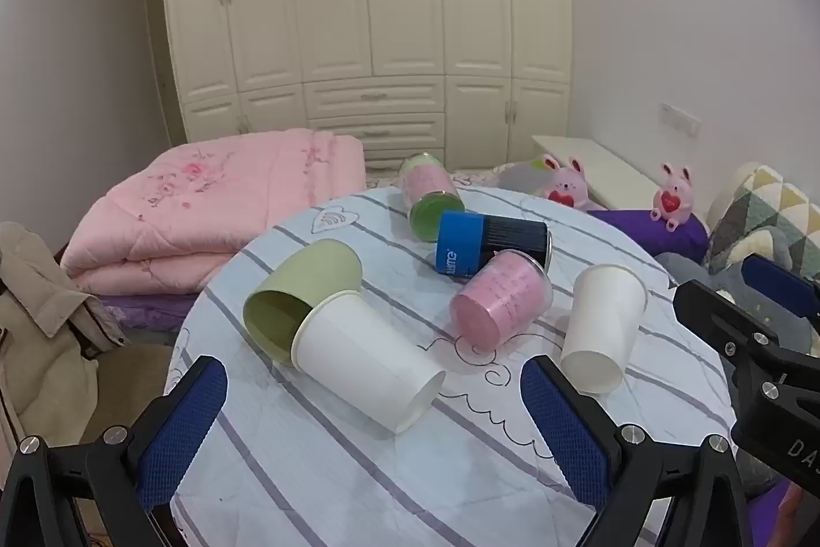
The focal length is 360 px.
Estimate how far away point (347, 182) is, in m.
1.166
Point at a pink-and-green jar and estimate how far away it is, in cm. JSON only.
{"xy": [429, 191], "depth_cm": 38.4}
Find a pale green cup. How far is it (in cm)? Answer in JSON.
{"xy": [304, 292], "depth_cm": 24.4}
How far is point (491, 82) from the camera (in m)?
1.757
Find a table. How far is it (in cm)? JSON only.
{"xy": [379, 512], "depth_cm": 17.1}
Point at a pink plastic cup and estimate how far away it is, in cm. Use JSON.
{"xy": [501, 307], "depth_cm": 25.3}
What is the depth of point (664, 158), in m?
1.035
